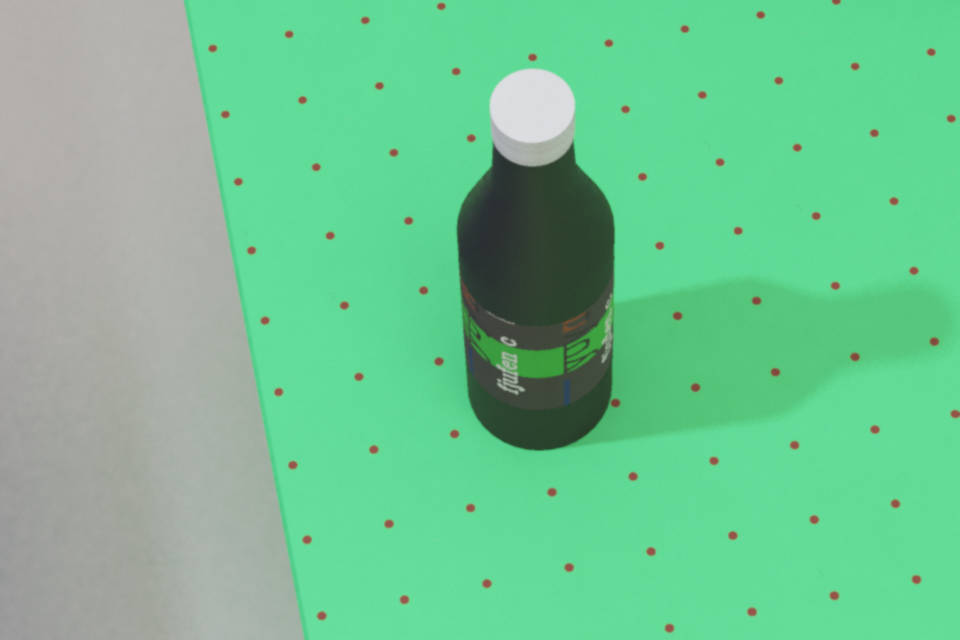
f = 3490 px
sensor-to-bottle near (x=536, y=274) distance	4.2 feet
measured distance the bottle near (x=536, y=274) to the point at (x=567, y=163)	0.2 feet
the point at (x=467, y=253) depth from viewpoint	4.3 feet
